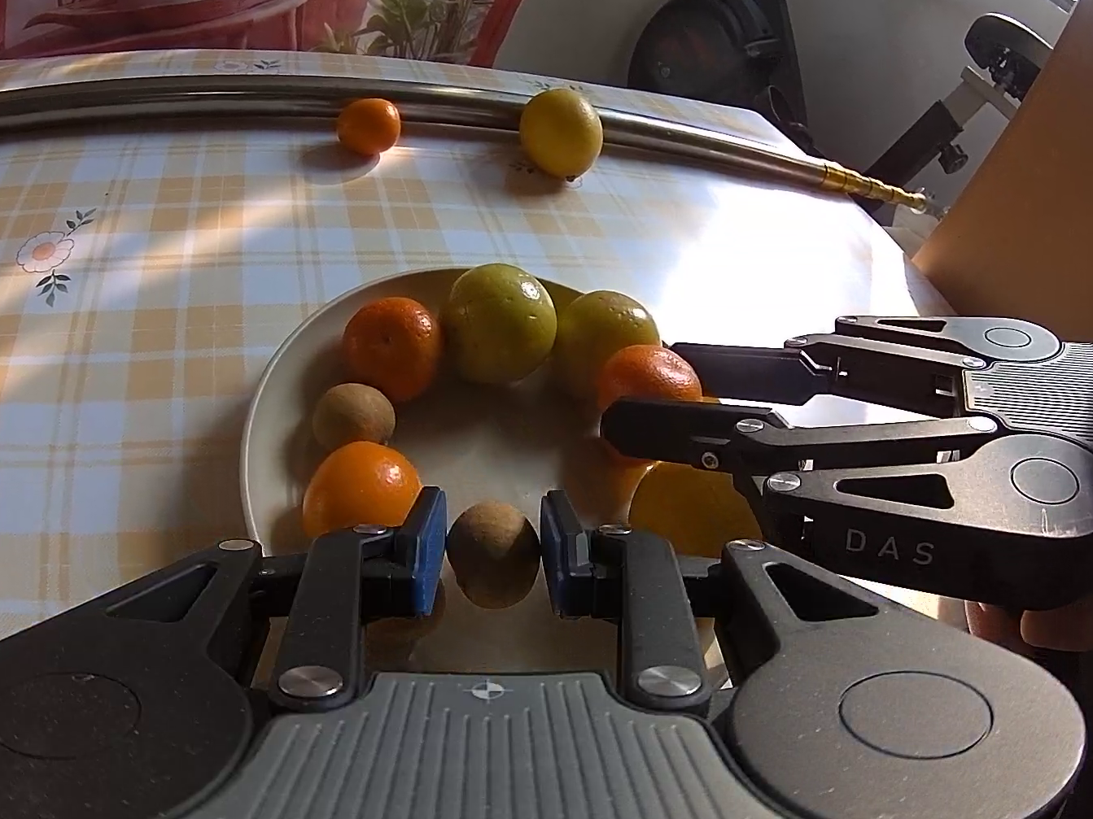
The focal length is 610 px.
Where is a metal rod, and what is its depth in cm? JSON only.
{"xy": [50, 106], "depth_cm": 28.3}
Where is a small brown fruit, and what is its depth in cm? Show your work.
Position in the image: (348, 411)
Edge pixels: (312, 420), (393, 409)
Apparent size = √((393 - 312)² + (420 - 409)²) = 82 px
Actual size ≈ 2.8 cm
Distance from the camera = focal length · actual size / apparent size = 610 · 2.8 / 82 = 20.8 cm
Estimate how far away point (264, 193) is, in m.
0.304
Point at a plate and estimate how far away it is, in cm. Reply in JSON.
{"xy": [521, 441], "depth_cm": 23.7}
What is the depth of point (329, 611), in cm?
7.6
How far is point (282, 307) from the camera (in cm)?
25.5
